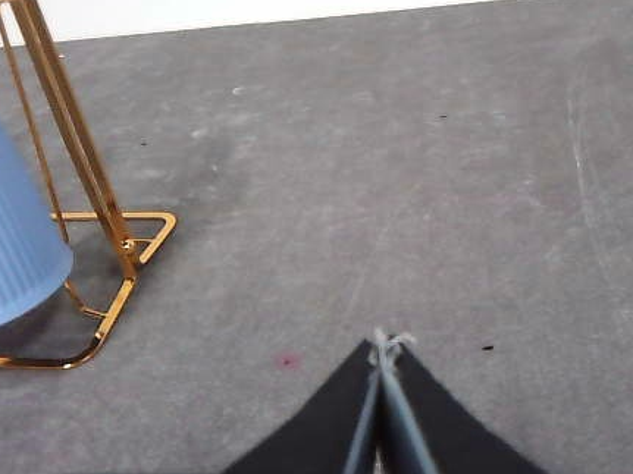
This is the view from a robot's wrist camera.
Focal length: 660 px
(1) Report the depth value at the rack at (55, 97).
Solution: 30.4 centimetres
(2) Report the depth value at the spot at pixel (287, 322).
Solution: 32.3 centimetres
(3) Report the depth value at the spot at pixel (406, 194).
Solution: 40.2 centimetres
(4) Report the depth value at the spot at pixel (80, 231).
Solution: 41.9 centimetres
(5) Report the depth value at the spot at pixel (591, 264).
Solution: 32.2 centimetres
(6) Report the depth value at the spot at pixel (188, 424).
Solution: 28.0 centimetres
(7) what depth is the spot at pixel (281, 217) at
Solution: 40.1 centimetres
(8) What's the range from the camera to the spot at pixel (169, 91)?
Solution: 59.4 centimetres
